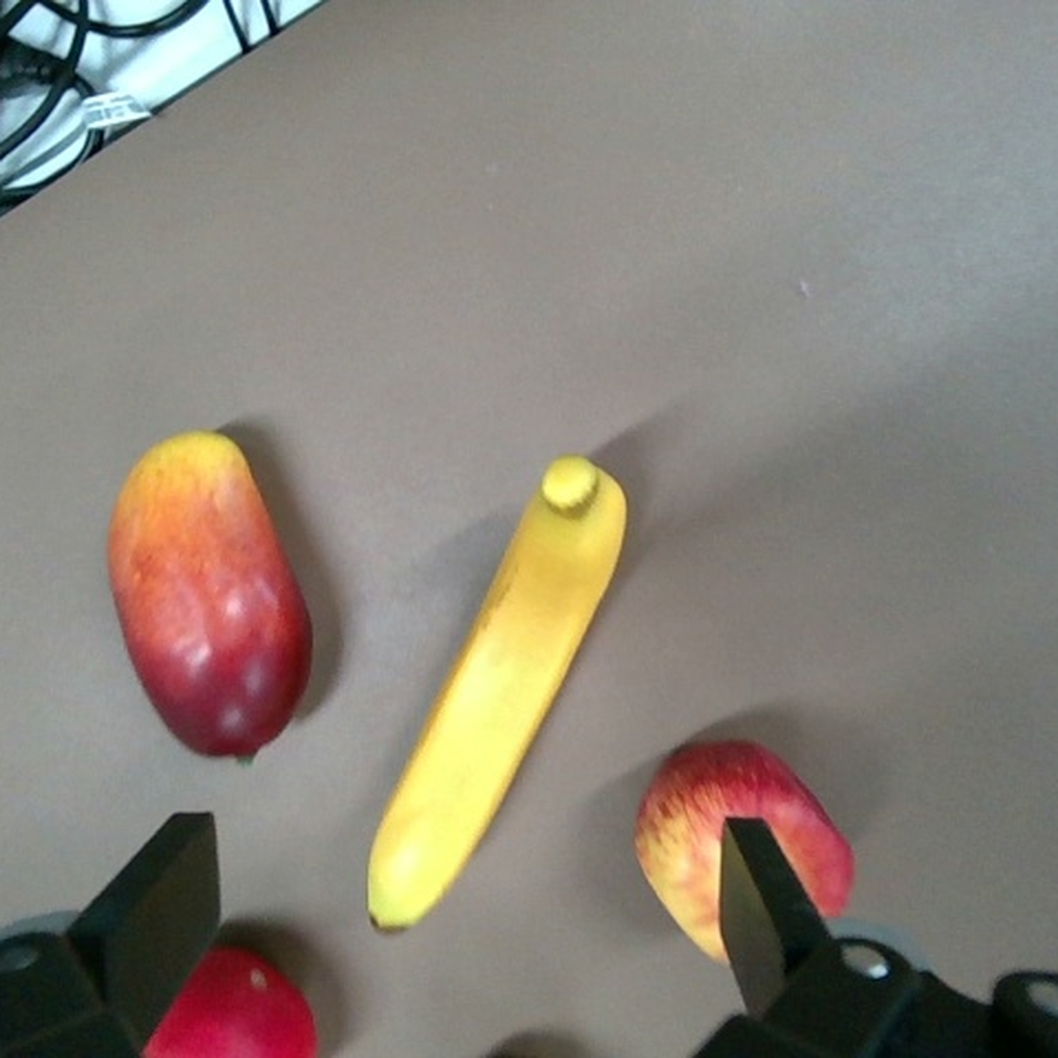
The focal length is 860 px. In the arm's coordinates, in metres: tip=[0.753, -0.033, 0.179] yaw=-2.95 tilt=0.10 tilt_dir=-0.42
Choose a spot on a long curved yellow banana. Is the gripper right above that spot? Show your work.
Long curved yellow banana: at (499, 693)
Where the gripper would land: (526, 699)
Error right in the image ≈ -0.010 m
Error up in the image ≈ 0.003 m
Image right, in the arm's axes = (cos(yaw), sin(yaw)) = (cos(-2.95), sin(-2.95)) = (-0.982, -0.190)
Image up, in the arm's axes = (-sin(yaw), cos(yaw)) = (0.190, -0.982)
Move = error right × image right + error up × image up = -0.010 × (-0.982, -0.190) + 0.003 × (0.190, -0.982) = (0.010, -0.001) m
Goal = tip + move = (0.753, -0.033) + (0.010, -0.001) = (0.763, -0.034) m
Length of the move = √(0.010² + (-0.001)²) = 0.010 m
Lined up (within 0.02 m)? 0.010 < 0.02, so yes
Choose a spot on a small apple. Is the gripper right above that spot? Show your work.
Small apple: at (239, 1008)
Where the gripper would land: (526, 699)
Error right in the image ≈ -0.108 m
Error up in the image ≈ -0.116 m
Image right, in the arm's axes = (cos(yaw), sin(yaw)) = (cos(-2.95), sin(-2.95)) = (-0.982, -0.190)
Image up, in the arm's axes = (-sin(yaw), cos(yaw)) = (0.190, -0.982)
Move = error right × image right + error up × image up = -0.108 × (-0.982, -0.190) + (-0.116) × (0.190, -0.982) = (0.084, 0.134) m
Goal = tip + move = (0.753, -0.033) + (0.084, 0.134) = (0.837, 0.101) m
Length of the move = √(0.084² + 0.134²) = 0.158 m
Lined up (within 0.02 m)? 0.158 ≥ 0.02, so no
